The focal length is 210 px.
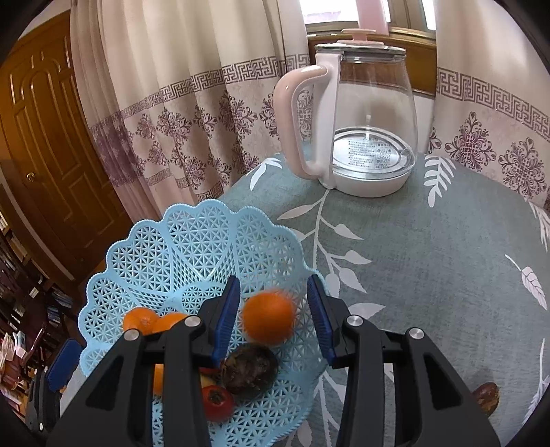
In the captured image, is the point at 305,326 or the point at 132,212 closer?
the point at 305,326

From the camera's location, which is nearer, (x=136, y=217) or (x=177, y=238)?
(x=177, y=238)

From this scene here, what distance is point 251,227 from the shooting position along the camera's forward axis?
0.176 meters

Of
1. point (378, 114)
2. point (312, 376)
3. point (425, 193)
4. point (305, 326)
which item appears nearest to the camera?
point (312, 376)

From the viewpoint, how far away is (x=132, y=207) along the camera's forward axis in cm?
124.3

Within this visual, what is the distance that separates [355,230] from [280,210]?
9.2 cm

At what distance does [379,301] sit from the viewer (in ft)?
0.515

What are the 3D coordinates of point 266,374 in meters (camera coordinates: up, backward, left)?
(-0.095, -0.112, 0.004)

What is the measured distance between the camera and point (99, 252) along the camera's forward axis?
1314 millimetres

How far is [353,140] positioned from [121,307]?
0.348m

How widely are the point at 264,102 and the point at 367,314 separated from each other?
1.488ft

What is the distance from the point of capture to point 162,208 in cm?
111.6

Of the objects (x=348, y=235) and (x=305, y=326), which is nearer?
(x=305, y=326)

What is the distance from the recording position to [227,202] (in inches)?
11.04

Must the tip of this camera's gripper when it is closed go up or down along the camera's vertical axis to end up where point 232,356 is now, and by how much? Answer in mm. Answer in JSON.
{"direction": "down", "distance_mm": 52}

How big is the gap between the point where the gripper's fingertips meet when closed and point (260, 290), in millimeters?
50

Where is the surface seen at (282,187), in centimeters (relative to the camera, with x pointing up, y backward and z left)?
(5.3, -28.6, -1.2)

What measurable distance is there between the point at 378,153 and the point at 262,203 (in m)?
0.174

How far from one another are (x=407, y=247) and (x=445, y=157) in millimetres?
252

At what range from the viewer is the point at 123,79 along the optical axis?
2.000 feet

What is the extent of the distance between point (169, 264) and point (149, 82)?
79.0cm

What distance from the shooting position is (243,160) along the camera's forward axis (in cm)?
63.8

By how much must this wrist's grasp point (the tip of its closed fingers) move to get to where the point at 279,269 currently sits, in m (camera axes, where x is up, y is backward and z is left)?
(0.004, -0.032, -0.004)

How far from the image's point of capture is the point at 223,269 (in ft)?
0.637

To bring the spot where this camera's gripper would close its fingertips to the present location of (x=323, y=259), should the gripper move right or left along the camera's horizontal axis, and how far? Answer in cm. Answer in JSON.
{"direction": "right", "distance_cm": 4.7}

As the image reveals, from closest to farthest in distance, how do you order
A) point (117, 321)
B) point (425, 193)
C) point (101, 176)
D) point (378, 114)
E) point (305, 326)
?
point (305, 326) → point (117, 321) → point (378, 114) → point (425, 193) → point (101, 176)

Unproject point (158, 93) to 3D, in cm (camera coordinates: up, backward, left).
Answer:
(51.9, -61.9, 44.6)
